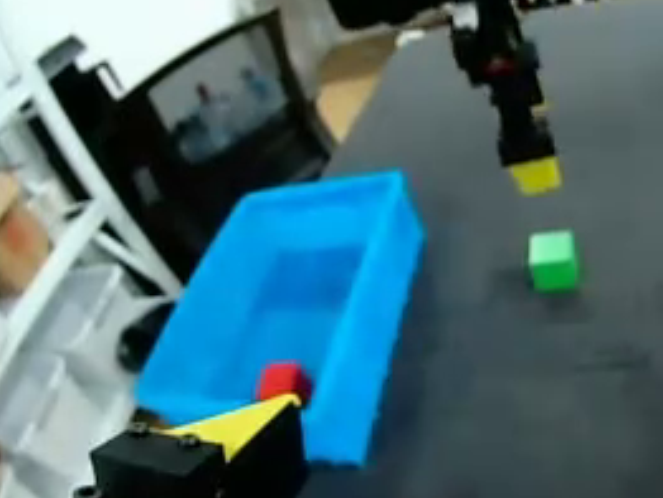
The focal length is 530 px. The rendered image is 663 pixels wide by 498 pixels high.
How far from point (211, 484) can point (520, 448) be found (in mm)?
257

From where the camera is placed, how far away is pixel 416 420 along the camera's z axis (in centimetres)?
33.6

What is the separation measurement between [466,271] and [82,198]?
1625mm

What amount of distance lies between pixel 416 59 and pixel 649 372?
657 millimetres

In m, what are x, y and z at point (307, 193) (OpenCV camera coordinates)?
(-0.022, -0.048, 0.470)

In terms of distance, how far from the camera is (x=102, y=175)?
147.8cm

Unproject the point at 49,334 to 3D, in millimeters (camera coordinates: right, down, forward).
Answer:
(-895, 268, 1481)

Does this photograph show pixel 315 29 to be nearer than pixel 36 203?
No

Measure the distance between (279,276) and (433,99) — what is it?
0.33 m

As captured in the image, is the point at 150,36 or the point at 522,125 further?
the point at 150,36

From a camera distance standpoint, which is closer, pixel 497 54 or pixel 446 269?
pixel 497 54

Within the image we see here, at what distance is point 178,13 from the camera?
7.337 feet

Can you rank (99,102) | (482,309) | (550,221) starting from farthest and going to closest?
(99,102) → (550,221) → (482,309)

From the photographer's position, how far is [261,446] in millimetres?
98

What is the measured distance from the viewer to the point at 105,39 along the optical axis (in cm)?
190.7

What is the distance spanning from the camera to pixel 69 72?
1.64 m

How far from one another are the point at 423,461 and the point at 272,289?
242 millimetres

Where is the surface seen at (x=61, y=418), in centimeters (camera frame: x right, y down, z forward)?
(-74.9, 44.3, 125.2)

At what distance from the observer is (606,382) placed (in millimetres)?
288

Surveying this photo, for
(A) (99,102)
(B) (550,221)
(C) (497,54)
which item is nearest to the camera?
(C) (497,54)

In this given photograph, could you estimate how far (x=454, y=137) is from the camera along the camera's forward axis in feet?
1.89

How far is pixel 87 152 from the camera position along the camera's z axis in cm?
148.2

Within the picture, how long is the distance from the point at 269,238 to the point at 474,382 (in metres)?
0.26
